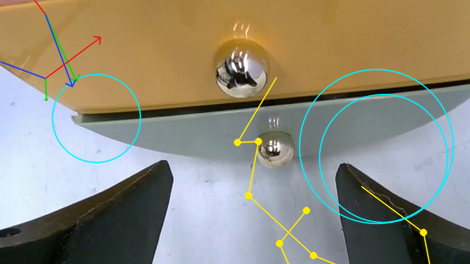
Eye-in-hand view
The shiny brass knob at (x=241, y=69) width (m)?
0.017 metres
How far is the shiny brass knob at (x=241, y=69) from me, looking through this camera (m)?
0.116 metres
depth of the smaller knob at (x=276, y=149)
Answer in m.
0.175 metres
